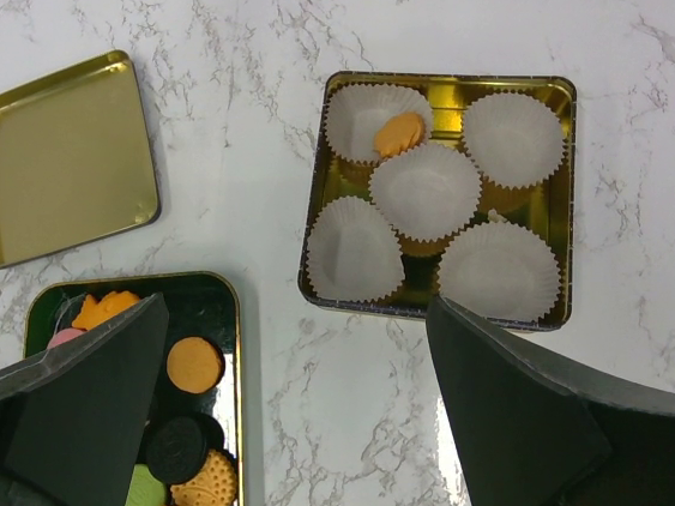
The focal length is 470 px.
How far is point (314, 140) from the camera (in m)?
0.393
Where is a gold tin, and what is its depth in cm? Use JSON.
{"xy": [64, 178], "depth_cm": 43.1}
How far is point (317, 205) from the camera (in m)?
0.339
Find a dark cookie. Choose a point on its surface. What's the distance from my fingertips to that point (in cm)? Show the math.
Where the fingertips would meet: pixel (293, 310), depth ≈ 14.9 cm
Dark cookie: pixel (178, 446), depth ≈ 33.2 cm
Ahead = object depth − fingertip depth = 33.2 − 14.9 = 18.3 cm
Right of the fingertips ≈ -8.5 cm
Down from the fingertips ≈ 12.3 cm
Straight-line distance = √(ahead² + right² + down²) = √(18.3² + (-8.5)² + 12.3²) = 23.6 cm
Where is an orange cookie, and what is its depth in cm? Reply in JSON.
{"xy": [208, 495], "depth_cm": 33.0}
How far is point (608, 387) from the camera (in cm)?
7.6
